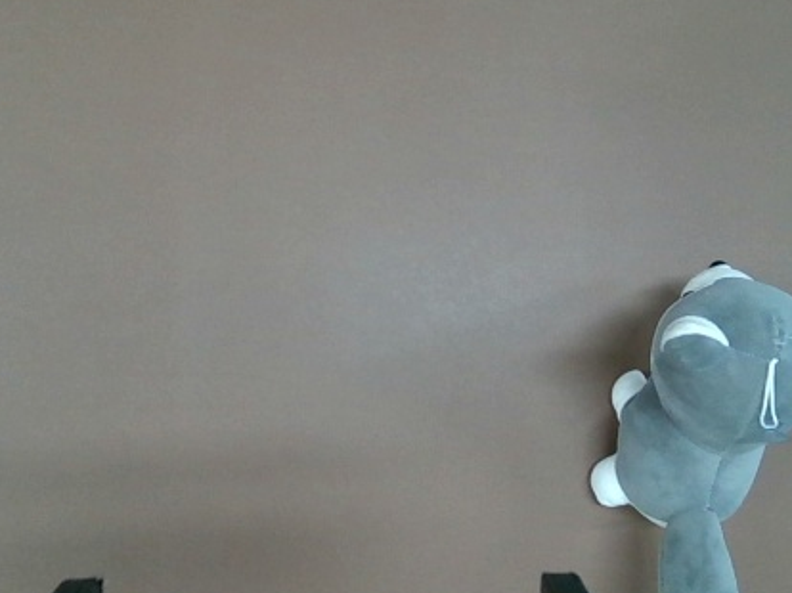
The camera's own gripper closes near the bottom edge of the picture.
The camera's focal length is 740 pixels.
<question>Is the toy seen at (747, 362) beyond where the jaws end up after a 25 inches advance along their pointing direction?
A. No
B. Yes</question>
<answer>A</answer>
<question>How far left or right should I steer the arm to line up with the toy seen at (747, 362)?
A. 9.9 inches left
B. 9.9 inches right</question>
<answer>B</answer>
